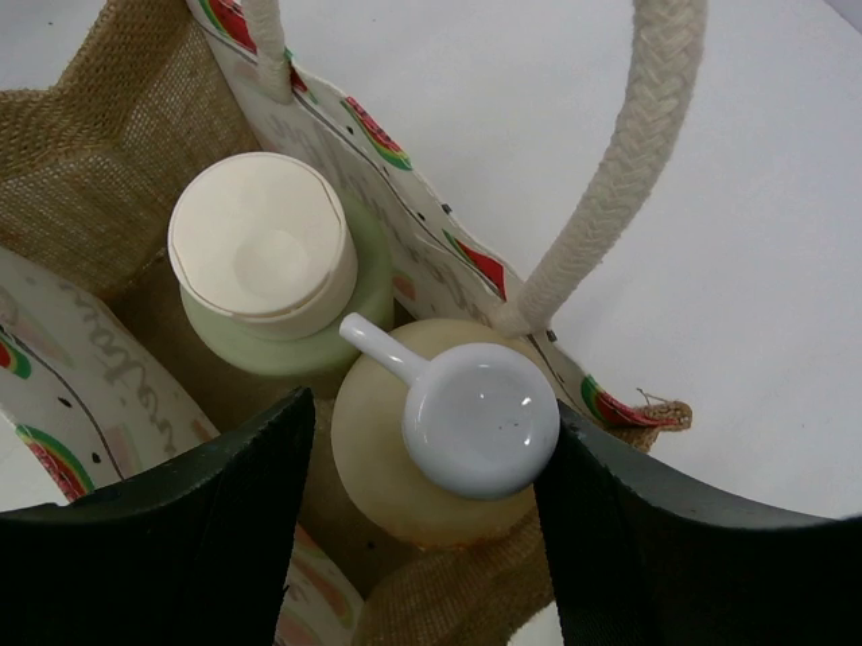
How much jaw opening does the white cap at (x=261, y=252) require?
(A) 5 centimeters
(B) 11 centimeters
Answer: A
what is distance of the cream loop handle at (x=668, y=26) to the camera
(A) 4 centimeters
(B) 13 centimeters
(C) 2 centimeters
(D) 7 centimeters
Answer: D
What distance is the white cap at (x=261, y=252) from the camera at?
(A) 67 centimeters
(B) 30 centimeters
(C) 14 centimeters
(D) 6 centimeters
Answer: C
